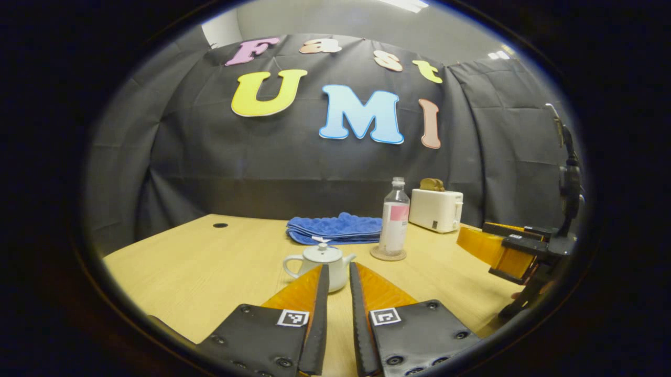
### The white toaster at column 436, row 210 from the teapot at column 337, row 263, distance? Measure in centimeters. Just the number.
46.3

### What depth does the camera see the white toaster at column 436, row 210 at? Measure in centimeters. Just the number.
51.0

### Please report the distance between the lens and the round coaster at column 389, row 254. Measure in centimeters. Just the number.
35.5

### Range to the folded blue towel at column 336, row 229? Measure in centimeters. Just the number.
49.4

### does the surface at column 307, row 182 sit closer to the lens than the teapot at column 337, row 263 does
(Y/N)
N.

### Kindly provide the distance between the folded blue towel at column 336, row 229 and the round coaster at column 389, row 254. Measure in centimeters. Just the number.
19.0

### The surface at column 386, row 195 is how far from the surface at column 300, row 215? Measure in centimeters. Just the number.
36.5

